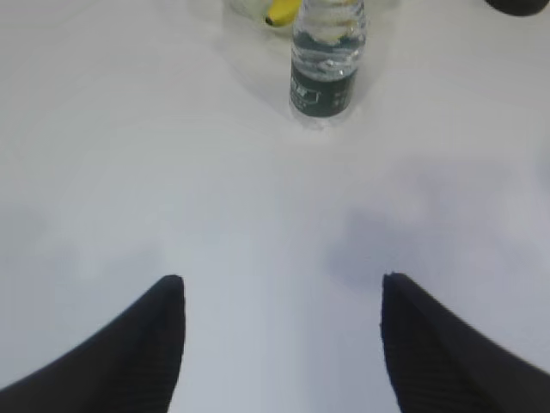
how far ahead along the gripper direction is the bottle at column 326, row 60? 24.2 cm
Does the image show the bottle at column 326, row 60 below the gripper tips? no
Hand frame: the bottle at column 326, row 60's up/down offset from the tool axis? 5.0 cm up
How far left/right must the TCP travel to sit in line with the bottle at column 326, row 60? 3.6 cm right
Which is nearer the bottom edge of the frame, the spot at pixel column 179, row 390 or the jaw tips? the spot at pixel column 179, row 390
